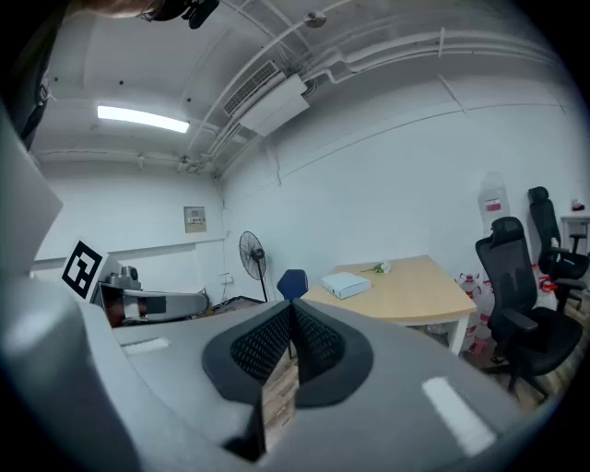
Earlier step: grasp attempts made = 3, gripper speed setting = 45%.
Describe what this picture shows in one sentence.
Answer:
A wide-angle view past a grey gripper shows a white-walled room with a light wooden table holding a pale box and a flower, black office chairs on the right, and a fan near the corner.
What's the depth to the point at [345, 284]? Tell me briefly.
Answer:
0.89 m or so.
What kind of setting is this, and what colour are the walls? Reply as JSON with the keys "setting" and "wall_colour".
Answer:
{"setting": "indoor room", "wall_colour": "white"}
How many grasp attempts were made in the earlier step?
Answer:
There were 3 grasp attempts made in the earlier step.
